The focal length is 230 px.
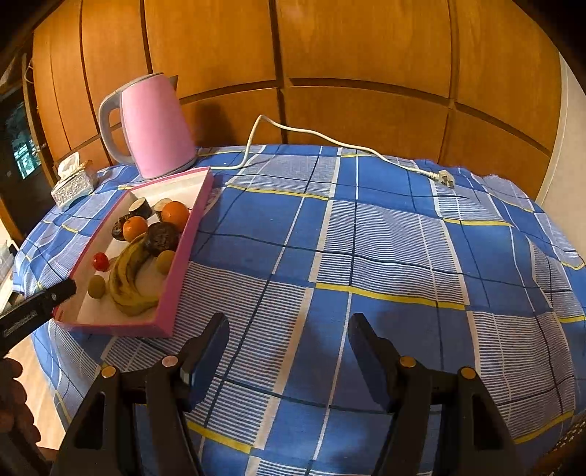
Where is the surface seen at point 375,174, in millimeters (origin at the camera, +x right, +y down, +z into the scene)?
(156, -145, 362)

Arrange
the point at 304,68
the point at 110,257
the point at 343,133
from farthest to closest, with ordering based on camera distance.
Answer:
the point at 343,133, the point at 304,68, the point at 110,257

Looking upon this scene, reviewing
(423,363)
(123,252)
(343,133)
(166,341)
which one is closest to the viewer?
(423,363)

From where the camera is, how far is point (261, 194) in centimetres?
33.5

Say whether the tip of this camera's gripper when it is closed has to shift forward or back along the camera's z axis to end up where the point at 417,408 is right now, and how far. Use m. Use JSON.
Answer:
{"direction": "back", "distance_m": 0.082}

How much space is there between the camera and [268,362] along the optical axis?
0.527ft

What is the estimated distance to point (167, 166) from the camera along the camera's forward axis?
402 mm

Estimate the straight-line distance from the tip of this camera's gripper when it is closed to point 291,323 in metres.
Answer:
0.061

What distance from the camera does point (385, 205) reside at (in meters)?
0.303

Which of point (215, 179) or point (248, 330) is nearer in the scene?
point (248, 330)

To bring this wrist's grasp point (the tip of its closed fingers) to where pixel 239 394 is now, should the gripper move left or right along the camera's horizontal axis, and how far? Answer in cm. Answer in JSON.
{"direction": "left", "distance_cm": 3.7}

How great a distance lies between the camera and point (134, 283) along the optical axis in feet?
0.687

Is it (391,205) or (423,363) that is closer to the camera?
(423,363)

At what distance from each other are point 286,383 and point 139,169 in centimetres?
51.3

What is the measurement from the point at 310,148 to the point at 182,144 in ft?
0.916

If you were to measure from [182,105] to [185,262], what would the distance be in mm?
515

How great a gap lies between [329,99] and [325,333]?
1.537 ft

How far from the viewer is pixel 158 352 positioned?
0.535 ft

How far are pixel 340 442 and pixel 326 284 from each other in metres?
0.144

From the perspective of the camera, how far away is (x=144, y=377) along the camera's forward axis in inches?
2.52

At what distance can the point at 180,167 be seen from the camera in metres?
0.420

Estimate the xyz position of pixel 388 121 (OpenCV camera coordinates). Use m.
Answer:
(0.223, -0.297, 0.399)

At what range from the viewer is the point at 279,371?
155 millimetres

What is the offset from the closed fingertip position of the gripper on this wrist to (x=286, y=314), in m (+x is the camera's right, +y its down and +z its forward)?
(-0.002, 0.015, 0.064)

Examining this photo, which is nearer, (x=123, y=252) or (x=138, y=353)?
(x=138, y=353)

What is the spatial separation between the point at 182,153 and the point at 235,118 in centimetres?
17.0

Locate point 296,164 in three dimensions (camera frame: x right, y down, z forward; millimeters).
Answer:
(17, -176, 409)
